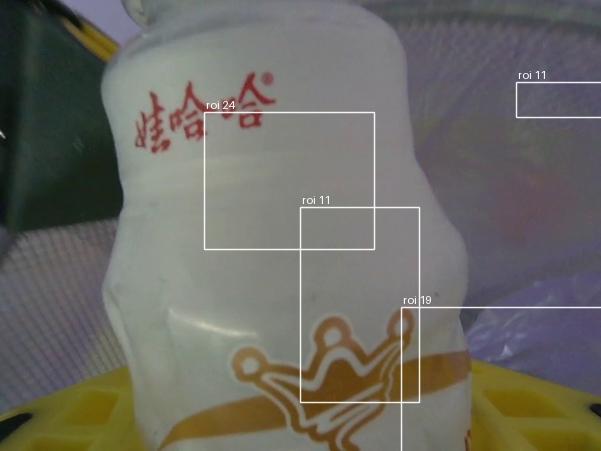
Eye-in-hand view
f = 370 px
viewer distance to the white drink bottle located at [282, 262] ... 5.7 cm
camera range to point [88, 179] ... 10.6 cm
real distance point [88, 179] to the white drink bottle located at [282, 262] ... 8.0 cm
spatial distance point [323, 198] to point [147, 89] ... 3.6 cm
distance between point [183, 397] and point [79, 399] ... 2.9 cm
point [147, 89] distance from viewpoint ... 6.3 cm
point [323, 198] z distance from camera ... 6.0 cm
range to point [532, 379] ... 7.1 cm
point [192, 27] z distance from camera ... 6.3 cm
